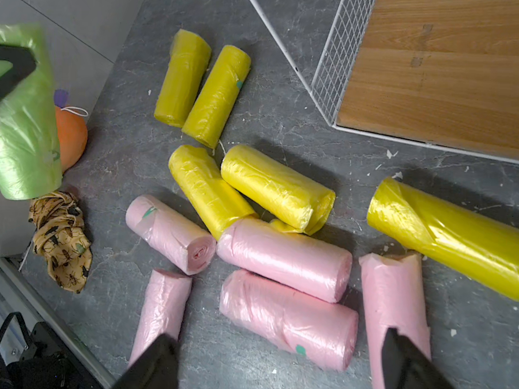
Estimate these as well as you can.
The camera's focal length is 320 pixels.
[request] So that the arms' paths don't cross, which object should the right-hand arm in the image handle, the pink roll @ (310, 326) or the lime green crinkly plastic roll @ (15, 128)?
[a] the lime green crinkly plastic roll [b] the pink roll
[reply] [b]
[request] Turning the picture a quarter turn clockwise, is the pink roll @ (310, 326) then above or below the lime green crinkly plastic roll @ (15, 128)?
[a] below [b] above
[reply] [a]
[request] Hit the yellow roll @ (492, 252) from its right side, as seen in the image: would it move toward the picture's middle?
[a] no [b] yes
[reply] [b]
